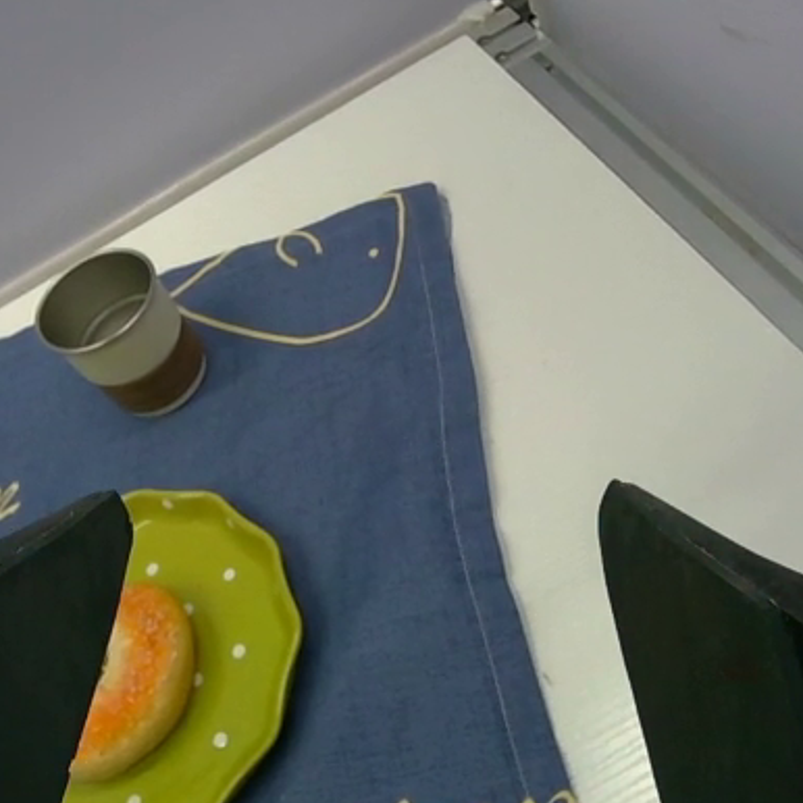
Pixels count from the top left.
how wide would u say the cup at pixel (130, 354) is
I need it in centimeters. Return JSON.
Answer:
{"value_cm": 7.0}
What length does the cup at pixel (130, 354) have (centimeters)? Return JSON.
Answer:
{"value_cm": 10.4}
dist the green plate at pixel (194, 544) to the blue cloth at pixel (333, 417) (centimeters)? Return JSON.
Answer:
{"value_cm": 10.5}
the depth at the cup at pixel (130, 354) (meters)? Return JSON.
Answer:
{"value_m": 0.473}
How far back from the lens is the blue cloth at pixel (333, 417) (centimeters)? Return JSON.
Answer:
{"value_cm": 47.5}
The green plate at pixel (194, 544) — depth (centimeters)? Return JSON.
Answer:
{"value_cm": 45.3}
